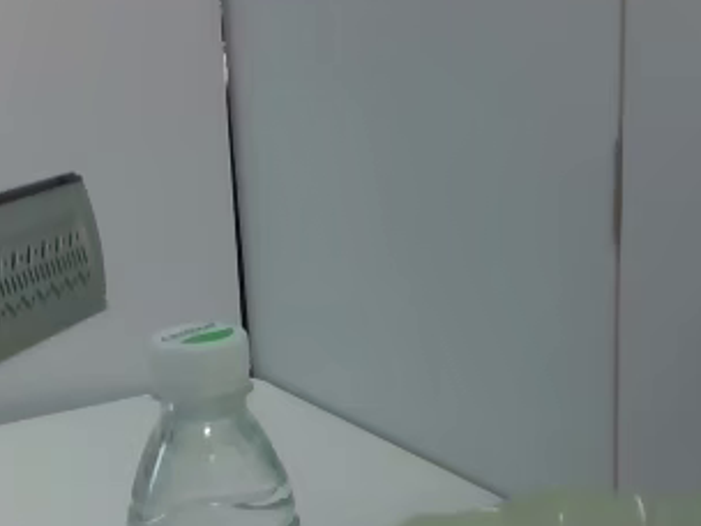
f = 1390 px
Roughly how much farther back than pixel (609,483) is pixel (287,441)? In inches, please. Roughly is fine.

Roughly 7 inches

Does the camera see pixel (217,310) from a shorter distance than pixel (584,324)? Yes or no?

No

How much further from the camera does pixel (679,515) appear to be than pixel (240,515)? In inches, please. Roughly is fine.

Roughly 6 inches

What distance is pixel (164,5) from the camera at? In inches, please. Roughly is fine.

Roughly 37 inches

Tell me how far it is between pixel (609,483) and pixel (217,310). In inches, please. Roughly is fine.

Roughly 16 inches

